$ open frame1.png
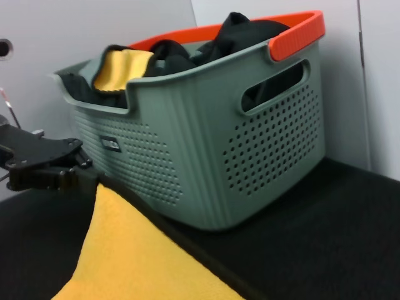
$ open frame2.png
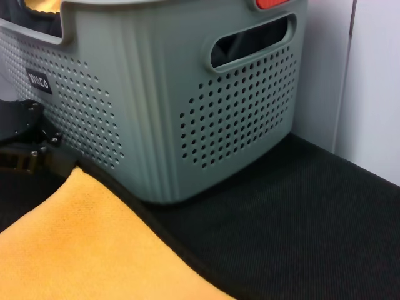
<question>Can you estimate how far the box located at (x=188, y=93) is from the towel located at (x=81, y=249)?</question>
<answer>15.9 cm</answer>
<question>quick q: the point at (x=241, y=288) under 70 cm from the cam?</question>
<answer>yes</answer>
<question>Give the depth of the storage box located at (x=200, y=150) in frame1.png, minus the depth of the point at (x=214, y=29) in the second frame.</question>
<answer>9.2 cm</answer>
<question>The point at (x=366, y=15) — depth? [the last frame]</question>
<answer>41.1 cm</answer>
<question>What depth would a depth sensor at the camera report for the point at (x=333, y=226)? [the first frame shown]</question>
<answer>42.8 cm</answer>
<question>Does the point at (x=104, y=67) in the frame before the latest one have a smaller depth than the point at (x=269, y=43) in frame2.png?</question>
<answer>no</answer>
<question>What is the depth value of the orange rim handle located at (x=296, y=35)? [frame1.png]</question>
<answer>41.7 cm</answer>
